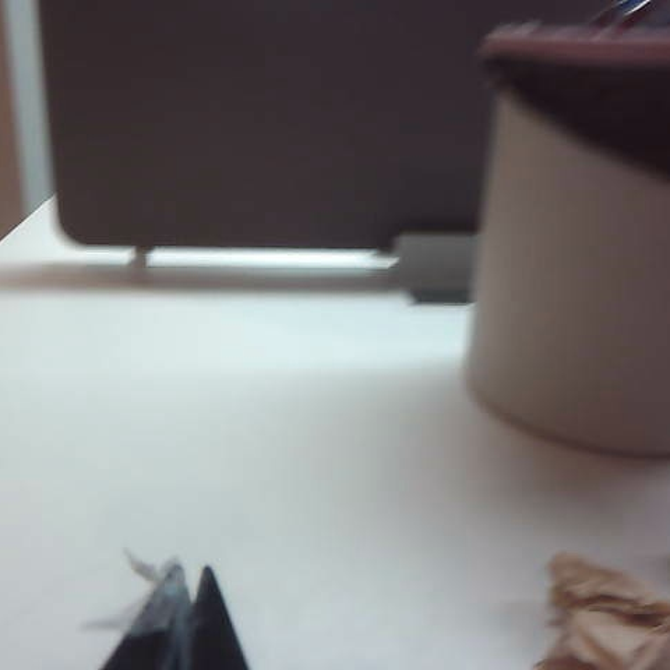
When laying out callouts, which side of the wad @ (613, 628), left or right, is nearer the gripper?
left

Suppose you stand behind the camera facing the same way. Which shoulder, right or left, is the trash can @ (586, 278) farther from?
left

